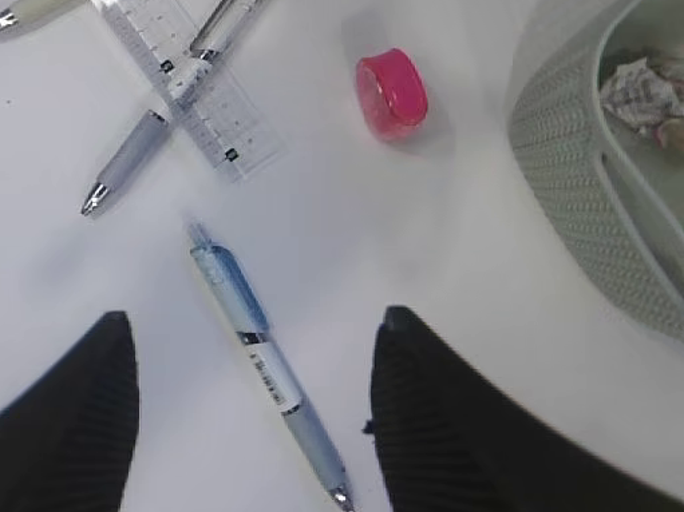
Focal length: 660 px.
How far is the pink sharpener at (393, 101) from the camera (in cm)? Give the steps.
Actual span ≈ 3.8 cm
Edges: (379, 54), (405, 136)
Span in pixels = √((405 − 379)² + (136 − 54)²) = 86 px
Distance from the camera = focal length × actual span ÷ span in pixels = 660 × 3.8 ÷ 86 = 29.2 cm
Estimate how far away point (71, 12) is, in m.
0.305
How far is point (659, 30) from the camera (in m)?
0.333
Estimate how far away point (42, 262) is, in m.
0.294
